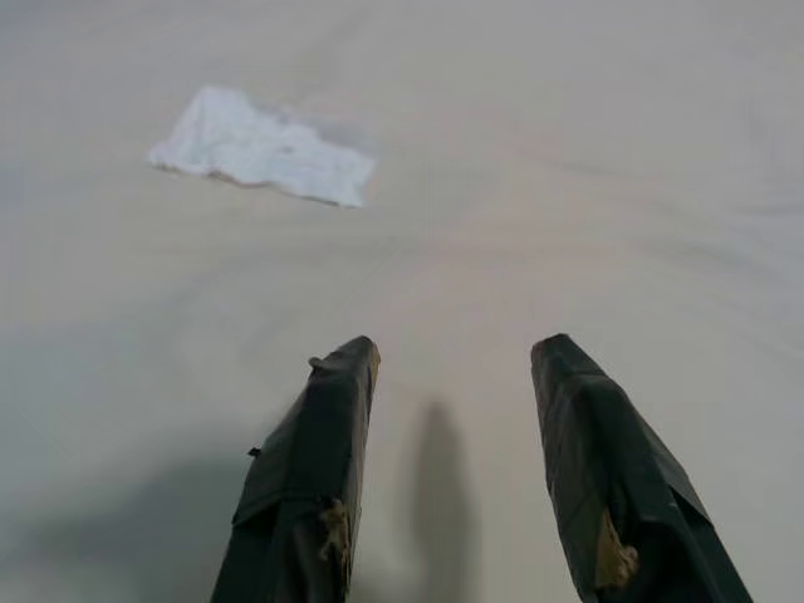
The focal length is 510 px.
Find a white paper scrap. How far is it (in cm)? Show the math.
Pixel: (256, 148)
Opposite edges: (175, 124), (374, 166)
Size in the image = sqrt((374 - 175)^2 + (166 - 124)^2) = 203 px
True size ≈ 9.4 cm
Distance = focal length * true size / size in the image = 510 * 9.4 / 203 = 23.6 cm
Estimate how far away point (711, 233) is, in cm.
23.6
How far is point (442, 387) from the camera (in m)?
0.163
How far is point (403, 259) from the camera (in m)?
0.200
